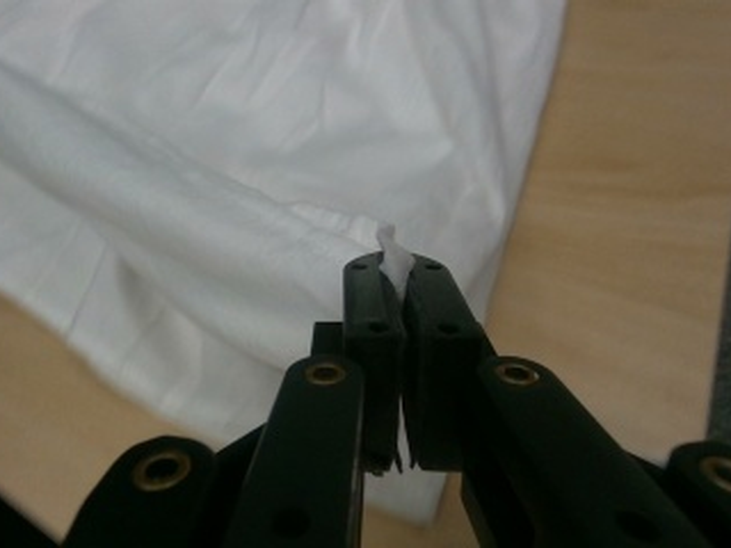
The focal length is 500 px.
Question: Find the distance between pixel <380, 382> and the camera.
A. 12.1 cm B. 17.7 cm C. 8.3 cm
Answer: C. 8.3 cm

Question: The tabletop located at <636, 206> from pixel <380, 382>, distance?
A. 31.1 cm B. 19.8 cm C. 49.0 cm D. 12.6 cm
Answer: B. 19.8 cm

Question: How far do you reckon pixel <241, 129> is from pixel <403, 355>?
A. 70.1 cm B. 41.0 cm C. 120.1 cm D. 23.9 cm
Answer: D. 23.9 cm

